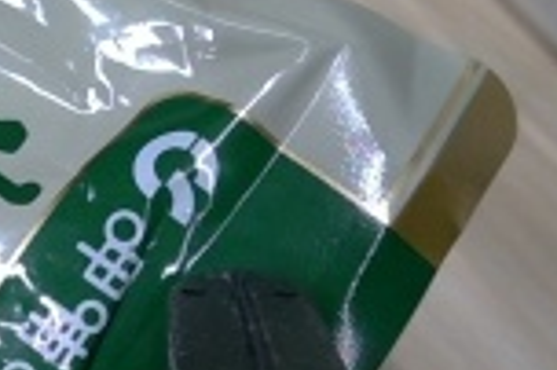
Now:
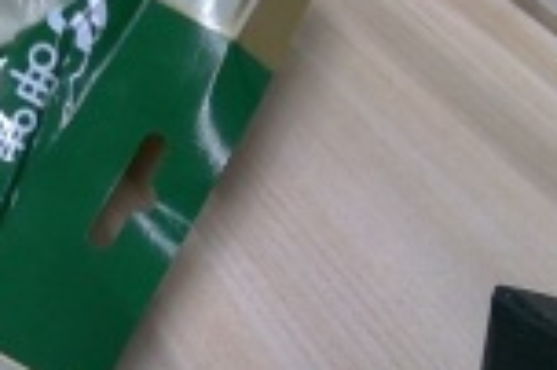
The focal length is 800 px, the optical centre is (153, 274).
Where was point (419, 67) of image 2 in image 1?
out of view
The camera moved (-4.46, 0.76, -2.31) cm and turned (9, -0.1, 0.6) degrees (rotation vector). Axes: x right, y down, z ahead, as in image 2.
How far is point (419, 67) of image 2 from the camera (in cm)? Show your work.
Same point in image 1: out of view, so can't triangulate
Depth by eye ≈ 16.9 cm
